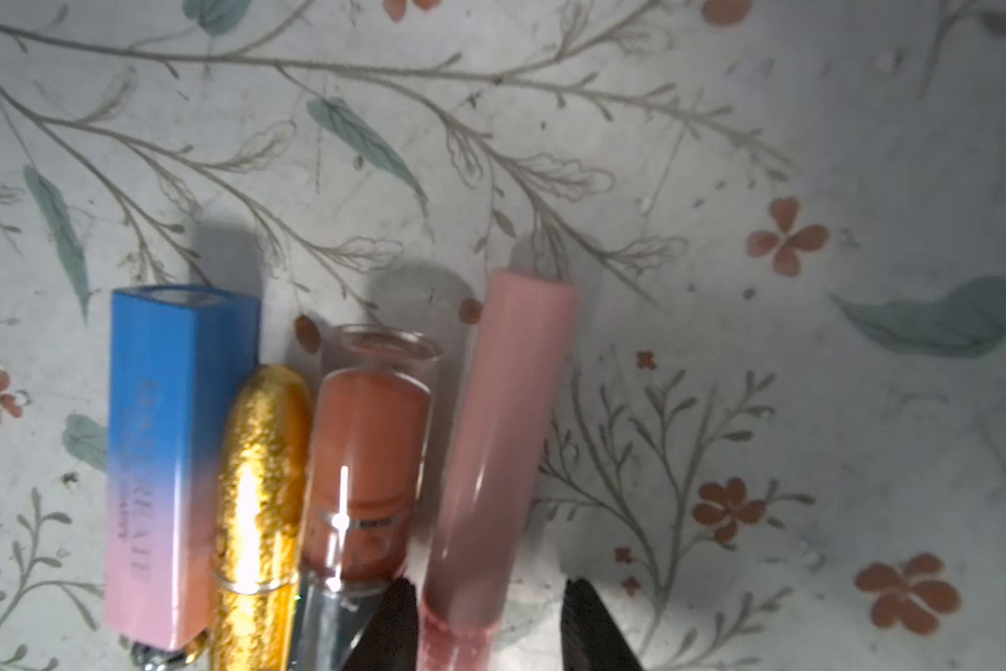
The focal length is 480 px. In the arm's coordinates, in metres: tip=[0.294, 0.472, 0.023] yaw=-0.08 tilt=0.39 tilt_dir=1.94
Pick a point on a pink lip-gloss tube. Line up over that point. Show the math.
Pink lip-gloss tube: at (462, 544)
Going straight down, the gripper lands at: (500, 610)
Error right in the image ≈ -0.006 m
Error up in the image ≈ 0.015 m
Image right, in the arm's axes = (cos(yaw), sin(yaw)) = (cos(-0.08), sin(-0.08)) = (0.997, -0.080)
Image up, in the arm's axes = (-sin(yaw), cos(yaw)) = (0.080, 0.997)
Move = error right × image right + error up × image up = -0.006 × (0.997, -0.080) + 0.015 × (0.080, 0.997) = (-0.005, 0.015) m
Target = tip + move = (0.294, 0.472) + (-0.005, 0.015) = (0.289, 0.487) m
Distance to move = √((-0.005)² + 0.015²) = 0.016 m
Lined up before moving (within 0.02 m)? 0.016 < 0.02, so yes
